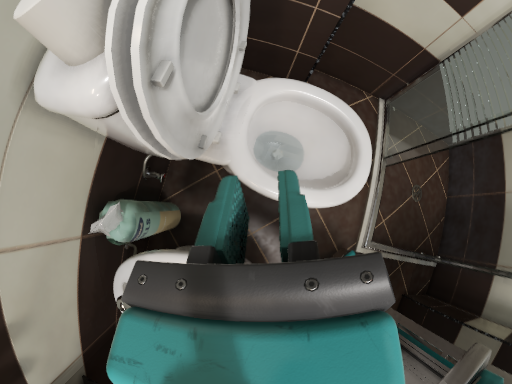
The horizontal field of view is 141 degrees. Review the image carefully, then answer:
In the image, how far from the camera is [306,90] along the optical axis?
535mm

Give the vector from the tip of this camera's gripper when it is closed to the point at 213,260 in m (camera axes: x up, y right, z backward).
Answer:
(-0.024, -0.021, 0.053)

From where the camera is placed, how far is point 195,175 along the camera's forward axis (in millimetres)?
886

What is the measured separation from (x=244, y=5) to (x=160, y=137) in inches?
13.13

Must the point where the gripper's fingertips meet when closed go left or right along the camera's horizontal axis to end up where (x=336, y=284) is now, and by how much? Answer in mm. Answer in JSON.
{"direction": "right", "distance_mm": 20}

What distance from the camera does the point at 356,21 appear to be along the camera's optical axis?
0.571 meters

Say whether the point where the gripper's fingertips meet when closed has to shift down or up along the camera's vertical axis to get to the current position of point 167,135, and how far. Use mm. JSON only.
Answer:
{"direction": "up", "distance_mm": 68}

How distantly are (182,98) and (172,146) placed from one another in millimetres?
61

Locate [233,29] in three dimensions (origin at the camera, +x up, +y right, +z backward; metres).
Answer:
(0.324, -0.045, -0.326)

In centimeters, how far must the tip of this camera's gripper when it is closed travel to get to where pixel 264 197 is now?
77.6

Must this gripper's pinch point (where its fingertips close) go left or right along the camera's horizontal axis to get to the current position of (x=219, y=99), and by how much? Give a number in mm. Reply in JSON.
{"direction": "left", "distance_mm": 76}

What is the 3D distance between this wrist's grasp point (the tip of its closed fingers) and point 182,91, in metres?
0.175

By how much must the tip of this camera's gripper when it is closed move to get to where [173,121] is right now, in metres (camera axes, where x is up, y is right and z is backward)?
(0.091, -0.107, -0.104)

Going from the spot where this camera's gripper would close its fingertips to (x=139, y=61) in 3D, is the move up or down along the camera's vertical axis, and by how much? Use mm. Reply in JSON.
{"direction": "up", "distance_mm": 105}

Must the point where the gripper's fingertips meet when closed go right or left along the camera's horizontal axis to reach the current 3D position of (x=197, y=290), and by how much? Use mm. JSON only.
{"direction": "left", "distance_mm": 23}

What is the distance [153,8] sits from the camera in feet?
0.352

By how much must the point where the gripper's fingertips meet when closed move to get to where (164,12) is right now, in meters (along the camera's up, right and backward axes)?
(0.161, -0.085, 0.009)

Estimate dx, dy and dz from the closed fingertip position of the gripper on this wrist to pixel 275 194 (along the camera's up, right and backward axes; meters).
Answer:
(-0.003, 0.044, -0.375)

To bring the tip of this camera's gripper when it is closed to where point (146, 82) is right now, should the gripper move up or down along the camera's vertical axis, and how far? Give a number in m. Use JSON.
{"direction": "up", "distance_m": 0.096}

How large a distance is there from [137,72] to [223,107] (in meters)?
0.339
